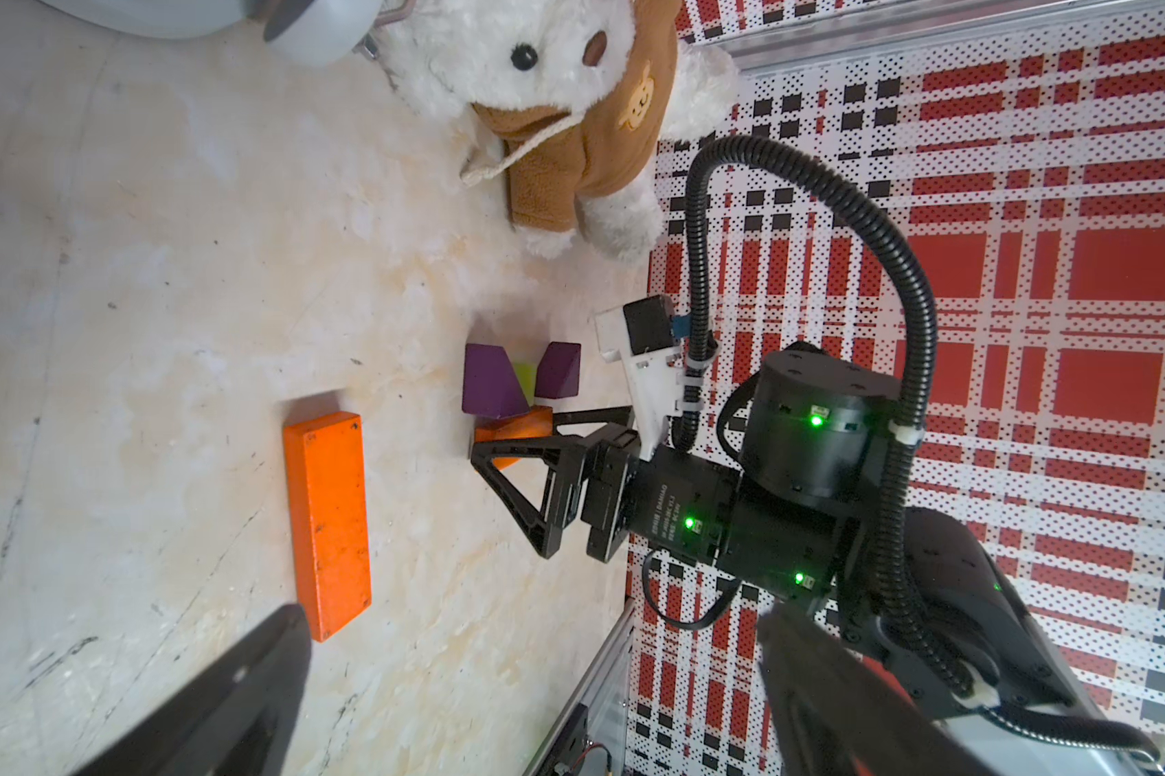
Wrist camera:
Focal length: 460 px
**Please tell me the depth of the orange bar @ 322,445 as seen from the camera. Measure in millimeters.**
192

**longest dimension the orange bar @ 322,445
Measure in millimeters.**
91

